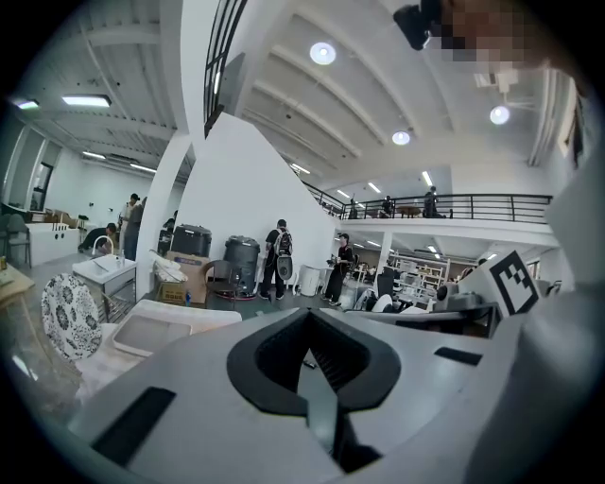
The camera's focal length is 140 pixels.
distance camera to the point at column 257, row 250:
2291 millimeters.
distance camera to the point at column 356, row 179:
6327 millimeters.
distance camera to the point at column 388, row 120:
3673 millimeters.
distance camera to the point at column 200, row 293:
1625 millimeters.
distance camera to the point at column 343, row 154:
6102 millimeters.
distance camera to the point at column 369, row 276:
8327 millimeters.
